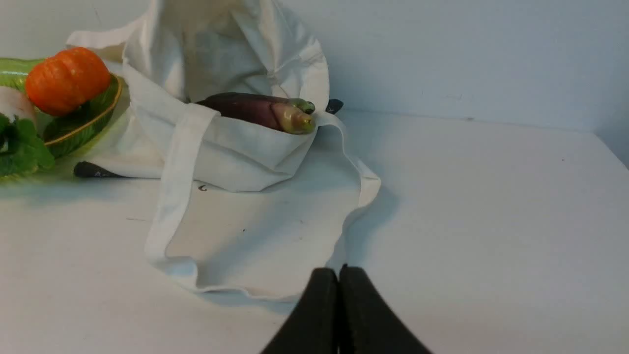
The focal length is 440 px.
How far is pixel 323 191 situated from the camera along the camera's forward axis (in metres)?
0.415

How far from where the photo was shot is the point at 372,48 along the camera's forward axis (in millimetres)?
525

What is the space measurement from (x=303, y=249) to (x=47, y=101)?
11.03 inches

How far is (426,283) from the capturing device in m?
0.325

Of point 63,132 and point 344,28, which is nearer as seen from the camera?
point 63,132

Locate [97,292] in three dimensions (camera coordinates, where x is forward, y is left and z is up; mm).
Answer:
(297, 143, -73)

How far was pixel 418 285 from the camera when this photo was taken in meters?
0.322

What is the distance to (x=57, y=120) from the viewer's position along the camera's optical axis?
0.432 metres

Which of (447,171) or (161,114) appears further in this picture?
(447,171)

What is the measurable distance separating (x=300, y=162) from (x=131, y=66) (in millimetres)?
166

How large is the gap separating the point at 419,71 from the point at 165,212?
372mm

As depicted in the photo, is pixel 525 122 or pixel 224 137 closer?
pixel 224 137

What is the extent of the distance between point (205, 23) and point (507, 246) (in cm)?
36.5

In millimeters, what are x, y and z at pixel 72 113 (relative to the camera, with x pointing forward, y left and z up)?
(439, 235, 67)

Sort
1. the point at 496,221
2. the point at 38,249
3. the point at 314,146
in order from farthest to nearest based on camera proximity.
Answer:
the point at 314,146 > the point at 496,221 > the point at 38,249

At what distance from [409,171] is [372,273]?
154mm

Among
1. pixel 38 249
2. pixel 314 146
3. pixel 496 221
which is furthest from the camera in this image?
pixel 314 146

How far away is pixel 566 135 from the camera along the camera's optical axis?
54.7 cm

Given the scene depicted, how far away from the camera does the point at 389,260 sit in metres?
0.343

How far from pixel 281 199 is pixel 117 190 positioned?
142mm

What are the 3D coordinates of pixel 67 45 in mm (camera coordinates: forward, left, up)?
(537, 295, 164)

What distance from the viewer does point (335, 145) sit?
1.595 feet

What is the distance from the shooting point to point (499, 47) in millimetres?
510
